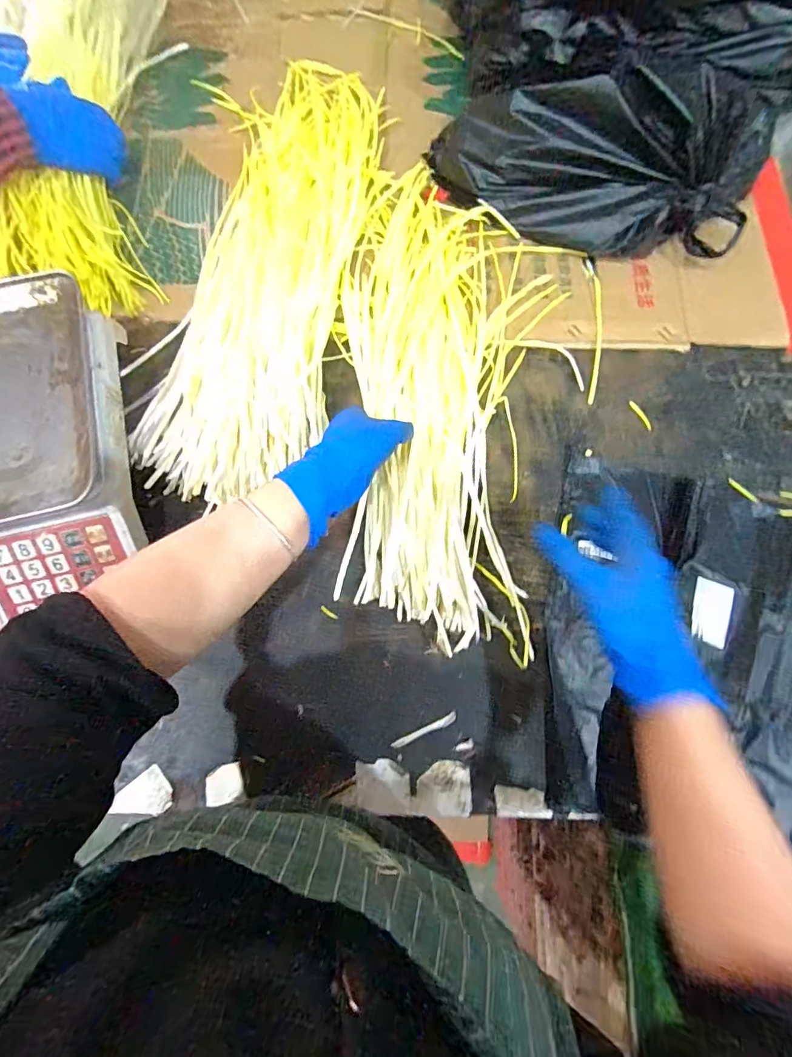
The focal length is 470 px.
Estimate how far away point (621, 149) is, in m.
0.49
